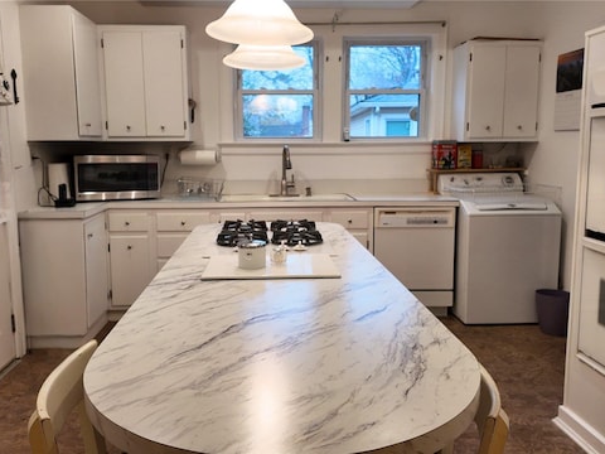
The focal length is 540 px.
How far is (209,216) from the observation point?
12.9 feet

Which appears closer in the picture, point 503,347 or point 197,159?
point 503,347

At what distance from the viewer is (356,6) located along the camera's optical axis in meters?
4.36

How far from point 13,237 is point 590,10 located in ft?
13.3

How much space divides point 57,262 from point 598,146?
120 inches

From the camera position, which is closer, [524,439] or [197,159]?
[524,439]

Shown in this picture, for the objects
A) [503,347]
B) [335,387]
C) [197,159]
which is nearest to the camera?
[335,387]

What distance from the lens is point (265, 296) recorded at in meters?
1.59

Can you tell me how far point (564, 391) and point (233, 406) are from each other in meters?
2.27

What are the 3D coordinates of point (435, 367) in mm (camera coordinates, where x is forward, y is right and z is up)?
(1096, 271, -286)

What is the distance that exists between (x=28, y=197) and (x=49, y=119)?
54 cm

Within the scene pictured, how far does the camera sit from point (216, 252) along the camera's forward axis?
2208 mm

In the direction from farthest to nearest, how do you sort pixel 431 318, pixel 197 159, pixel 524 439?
pixel 197 159
pixel 524 439
pixel 431 318

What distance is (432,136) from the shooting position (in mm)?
4581

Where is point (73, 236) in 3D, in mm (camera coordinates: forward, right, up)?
(3366, -1451, -60)

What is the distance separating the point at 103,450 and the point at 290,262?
0.93m

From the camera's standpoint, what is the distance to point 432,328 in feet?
4.36

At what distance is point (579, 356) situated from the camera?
93.4 inches

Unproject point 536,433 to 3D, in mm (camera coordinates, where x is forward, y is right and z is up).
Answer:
(2445, 1058, -933)

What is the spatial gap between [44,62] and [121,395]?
3173 mm

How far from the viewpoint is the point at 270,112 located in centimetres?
459

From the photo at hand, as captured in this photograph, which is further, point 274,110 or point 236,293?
point 274,110

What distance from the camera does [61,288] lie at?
11.2 feet
